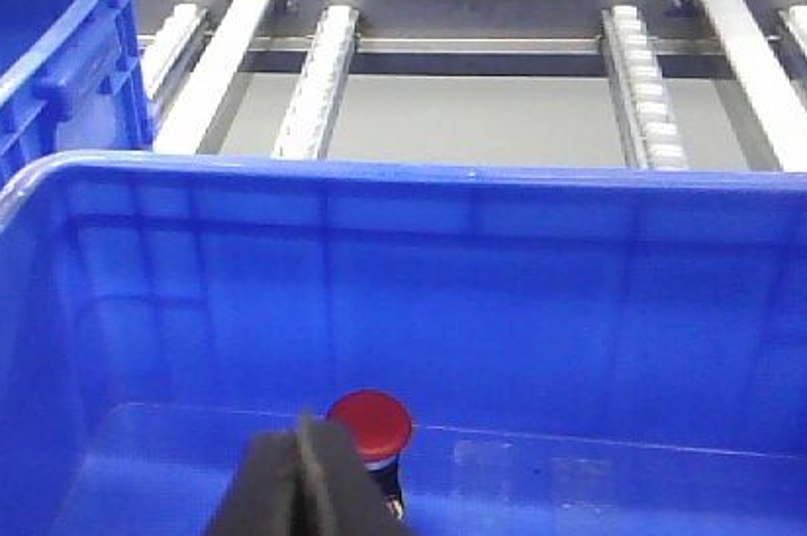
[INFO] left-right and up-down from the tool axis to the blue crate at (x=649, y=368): Right by 175 millimetres, then down by 150 millimetres.
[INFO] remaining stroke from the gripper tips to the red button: 267 millimetres.
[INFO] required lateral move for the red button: Right.
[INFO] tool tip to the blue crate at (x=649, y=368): 386 millimetres.
